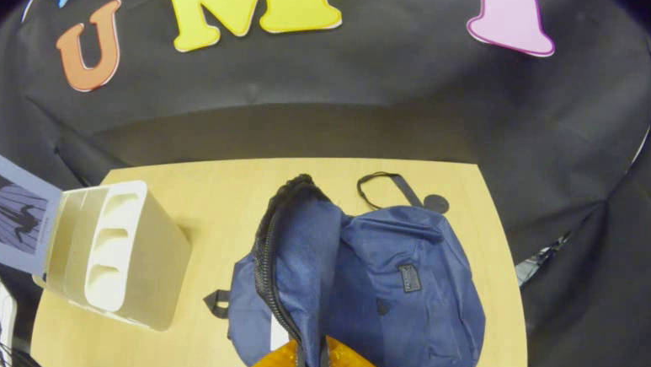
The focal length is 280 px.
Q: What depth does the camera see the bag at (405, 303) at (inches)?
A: around 14.3 inches
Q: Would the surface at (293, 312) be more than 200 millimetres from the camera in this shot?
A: no
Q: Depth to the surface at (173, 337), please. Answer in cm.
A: around 39.2 centimetres
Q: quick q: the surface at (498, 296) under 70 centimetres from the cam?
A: yes
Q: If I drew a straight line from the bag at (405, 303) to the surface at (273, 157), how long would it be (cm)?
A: around 54.2 centimetres
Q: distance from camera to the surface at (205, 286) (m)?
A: around 0.477 metres
